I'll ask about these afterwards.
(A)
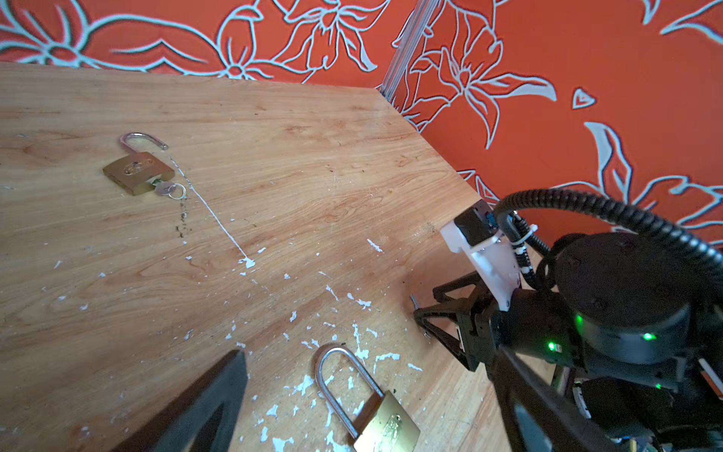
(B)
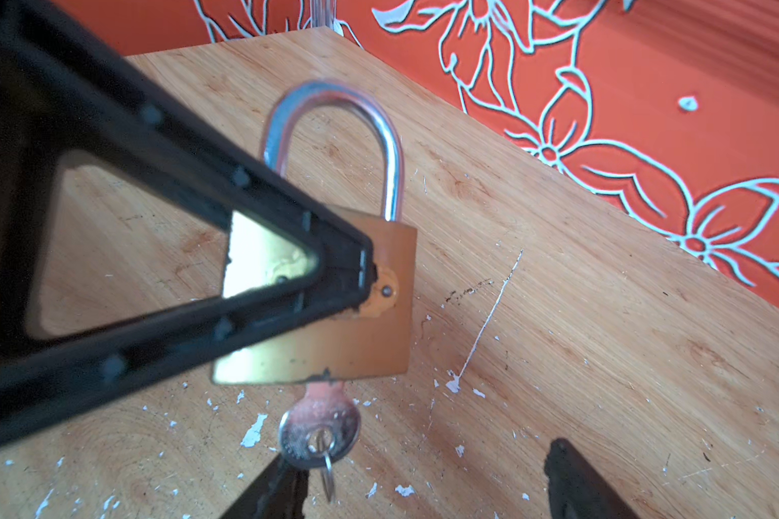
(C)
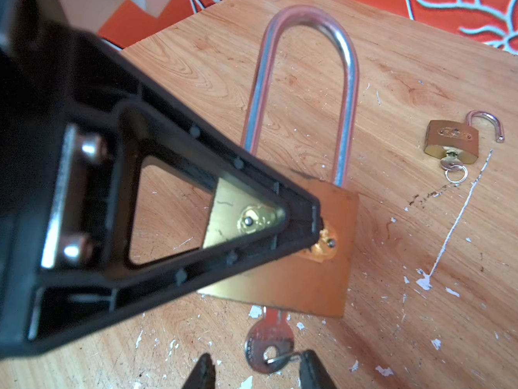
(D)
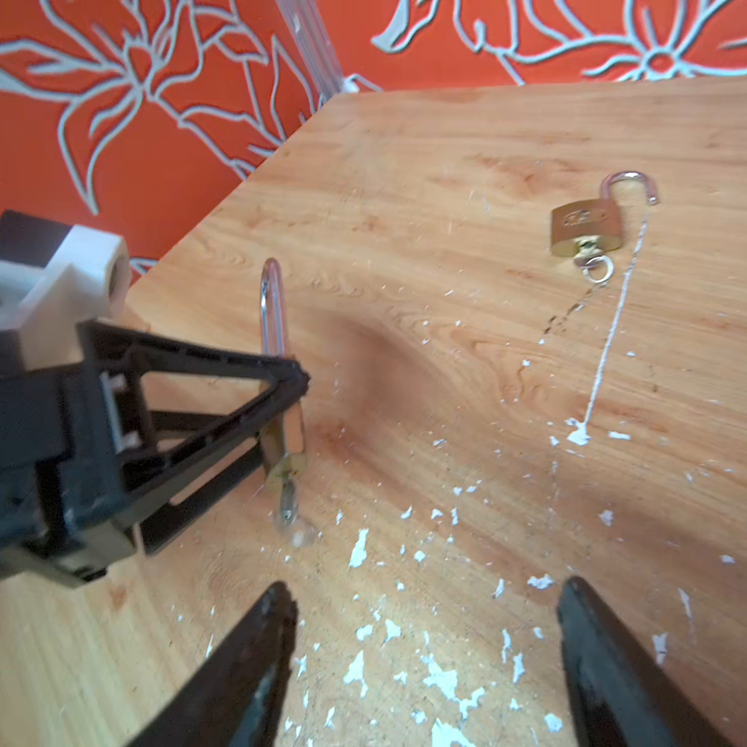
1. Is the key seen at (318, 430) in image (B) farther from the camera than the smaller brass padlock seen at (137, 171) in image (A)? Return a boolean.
false
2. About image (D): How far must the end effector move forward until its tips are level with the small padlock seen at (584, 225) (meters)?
0.254 m
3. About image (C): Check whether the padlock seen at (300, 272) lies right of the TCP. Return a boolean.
true
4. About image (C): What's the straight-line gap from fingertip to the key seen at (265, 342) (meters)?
0.008 m
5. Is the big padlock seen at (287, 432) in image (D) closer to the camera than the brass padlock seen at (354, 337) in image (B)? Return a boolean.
false
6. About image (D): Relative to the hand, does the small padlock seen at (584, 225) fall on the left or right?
right
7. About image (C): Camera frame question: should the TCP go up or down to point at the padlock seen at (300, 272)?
up
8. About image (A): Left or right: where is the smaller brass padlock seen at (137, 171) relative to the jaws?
left
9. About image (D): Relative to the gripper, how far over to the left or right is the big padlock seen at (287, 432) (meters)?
0.057 m left
